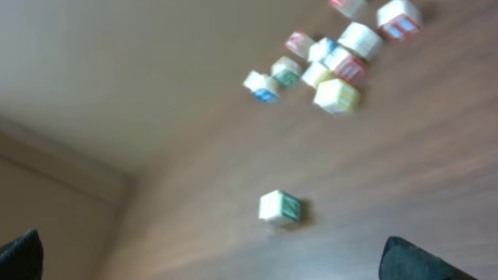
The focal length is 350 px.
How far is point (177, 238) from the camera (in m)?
0.640
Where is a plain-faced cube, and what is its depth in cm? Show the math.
Location: (281, 206)
Edges: (259, 207), (301, 207)
Apparent span = 301 - 259 = 42 px
Physical span ≈ 4.7 cm
Depth = focal length * physical span / apparent span = 350 * 4.7 / 42 = 39.2 cm
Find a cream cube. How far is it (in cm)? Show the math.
Location: (336, 99)
Edges: (318, 87), (355, 106)
Apparent span = sqrt((355 - 318)^2 + (106 - 87)^2) = 42 px
Physical span ≈ 4.8 cm
Depth = focal length * physical span / apparent span = 350 * 4.8 / 42 = 40.0 cm
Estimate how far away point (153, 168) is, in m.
0.971
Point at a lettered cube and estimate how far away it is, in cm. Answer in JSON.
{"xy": [348, 1], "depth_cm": 49.7}
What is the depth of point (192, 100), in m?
0.835
